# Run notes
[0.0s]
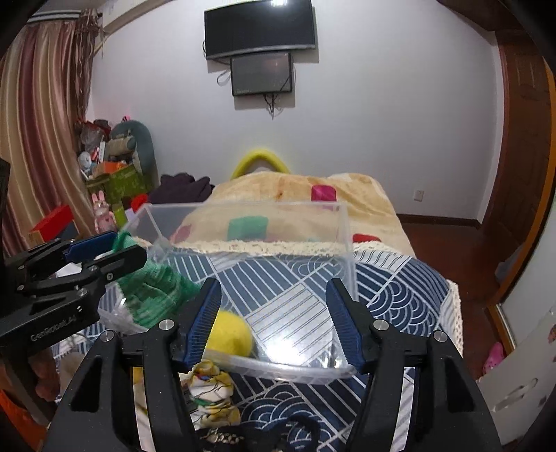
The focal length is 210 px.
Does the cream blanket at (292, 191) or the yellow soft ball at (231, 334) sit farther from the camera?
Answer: cream blanket
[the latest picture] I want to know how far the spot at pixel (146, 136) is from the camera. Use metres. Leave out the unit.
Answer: 1.36
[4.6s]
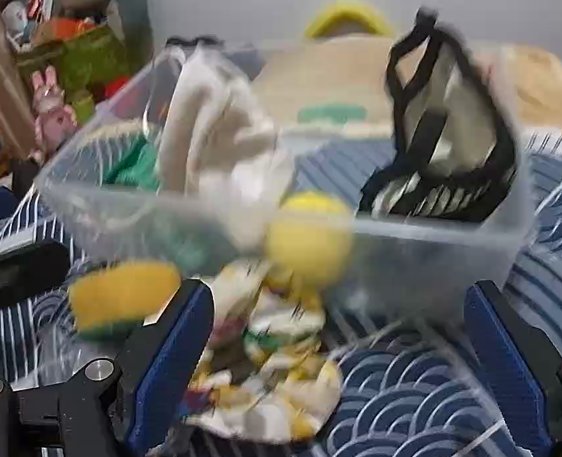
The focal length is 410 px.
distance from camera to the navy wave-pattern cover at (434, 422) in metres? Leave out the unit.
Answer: 0.15
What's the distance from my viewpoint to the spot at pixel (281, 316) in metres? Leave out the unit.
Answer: 0.17
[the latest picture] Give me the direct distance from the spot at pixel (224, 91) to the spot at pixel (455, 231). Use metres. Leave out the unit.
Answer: 0.13
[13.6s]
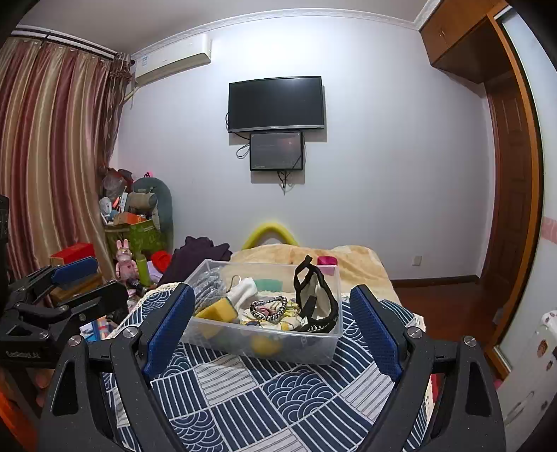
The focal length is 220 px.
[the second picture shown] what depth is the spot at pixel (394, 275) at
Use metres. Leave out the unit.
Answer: 0.16
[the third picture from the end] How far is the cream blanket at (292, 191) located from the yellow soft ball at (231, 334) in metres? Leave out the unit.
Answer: 0.61
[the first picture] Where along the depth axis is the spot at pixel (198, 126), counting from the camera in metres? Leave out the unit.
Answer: 1.39
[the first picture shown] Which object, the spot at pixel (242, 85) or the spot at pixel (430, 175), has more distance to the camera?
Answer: spot at pixel (430, 175)
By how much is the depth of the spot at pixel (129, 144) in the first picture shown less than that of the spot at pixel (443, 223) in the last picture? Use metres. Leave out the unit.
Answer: 0.23
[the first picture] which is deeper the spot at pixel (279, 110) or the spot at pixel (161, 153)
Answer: spot at pixel (161, 153)
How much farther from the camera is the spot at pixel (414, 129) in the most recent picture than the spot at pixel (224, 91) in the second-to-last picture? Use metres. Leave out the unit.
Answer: 1.19
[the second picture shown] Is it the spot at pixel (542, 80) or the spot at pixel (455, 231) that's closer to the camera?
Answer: spot at pixel (455, 231)
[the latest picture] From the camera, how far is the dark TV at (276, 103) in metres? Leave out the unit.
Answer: 1.45
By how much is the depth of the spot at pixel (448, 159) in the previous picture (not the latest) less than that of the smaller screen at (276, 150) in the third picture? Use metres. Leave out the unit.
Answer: 1.36
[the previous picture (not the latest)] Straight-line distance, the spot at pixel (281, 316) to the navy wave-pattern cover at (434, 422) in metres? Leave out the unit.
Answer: 0.08
